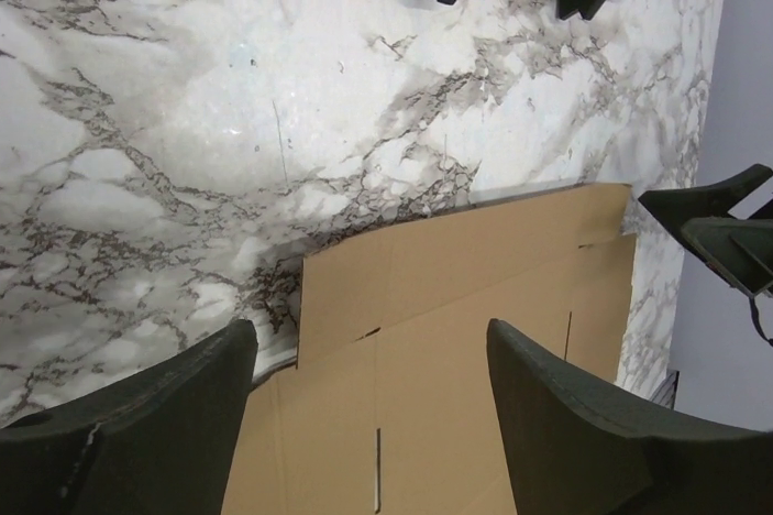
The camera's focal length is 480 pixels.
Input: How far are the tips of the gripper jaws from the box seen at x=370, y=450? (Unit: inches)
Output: 5.9 inches
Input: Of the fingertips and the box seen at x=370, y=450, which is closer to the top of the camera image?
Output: the fingertips
